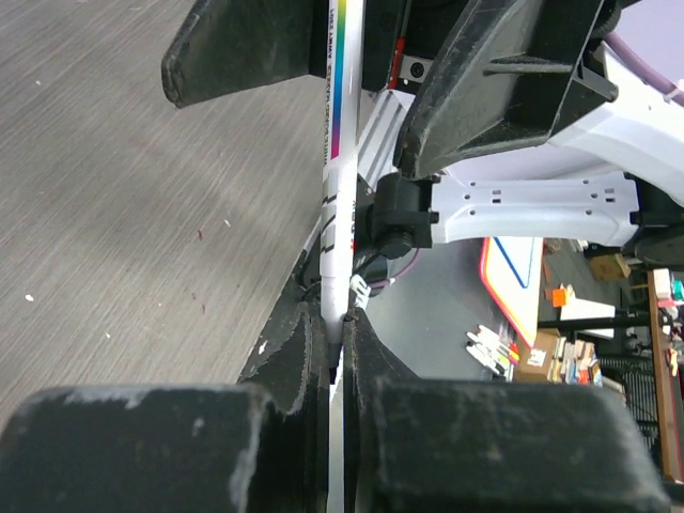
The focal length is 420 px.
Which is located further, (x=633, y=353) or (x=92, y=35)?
(x=633, y=353)

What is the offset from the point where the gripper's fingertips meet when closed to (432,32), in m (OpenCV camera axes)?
(0.039, -0.109, 0.018)

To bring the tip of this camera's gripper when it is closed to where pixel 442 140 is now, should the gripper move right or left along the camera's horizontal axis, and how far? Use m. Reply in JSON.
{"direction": "right", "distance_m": 0.028}

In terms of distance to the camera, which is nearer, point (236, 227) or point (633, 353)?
point (236, 227)

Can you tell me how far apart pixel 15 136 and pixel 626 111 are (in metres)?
0.435

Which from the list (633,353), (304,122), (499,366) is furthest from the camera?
(633,353)

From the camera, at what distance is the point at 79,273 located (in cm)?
33.2

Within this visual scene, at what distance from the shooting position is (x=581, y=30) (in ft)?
0.411

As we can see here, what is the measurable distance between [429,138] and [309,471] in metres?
0.073

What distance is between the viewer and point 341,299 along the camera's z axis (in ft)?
0.424

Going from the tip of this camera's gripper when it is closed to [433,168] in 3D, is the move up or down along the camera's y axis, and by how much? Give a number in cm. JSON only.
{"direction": "up", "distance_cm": 4.1}

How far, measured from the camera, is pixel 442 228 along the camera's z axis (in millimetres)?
440

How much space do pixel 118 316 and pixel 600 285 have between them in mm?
5595

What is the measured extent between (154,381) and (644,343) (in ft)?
12.933

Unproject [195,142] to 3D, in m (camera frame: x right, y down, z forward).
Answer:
(-0.152, -0.119, 0.428)

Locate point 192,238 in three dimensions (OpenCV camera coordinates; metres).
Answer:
(-0.147, -0.020, 0.409)

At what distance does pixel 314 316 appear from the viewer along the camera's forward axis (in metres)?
0.124

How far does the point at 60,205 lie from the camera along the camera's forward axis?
1.083 feet

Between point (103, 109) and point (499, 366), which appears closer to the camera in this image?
point (103, 109)

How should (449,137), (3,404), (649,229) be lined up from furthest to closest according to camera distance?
1. (649,229)
2. (3,404)
3. (449,137)

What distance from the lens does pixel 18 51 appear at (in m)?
0.327

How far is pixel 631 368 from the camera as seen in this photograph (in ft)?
10.369

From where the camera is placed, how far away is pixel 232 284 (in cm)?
43.3

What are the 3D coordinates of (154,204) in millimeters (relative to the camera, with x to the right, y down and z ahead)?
(-174, -50, 386)

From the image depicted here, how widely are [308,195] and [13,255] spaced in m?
0.315

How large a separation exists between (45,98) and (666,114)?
462 millimetres

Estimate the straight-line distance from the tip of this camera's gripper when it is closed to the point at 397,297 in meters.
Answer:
0.493
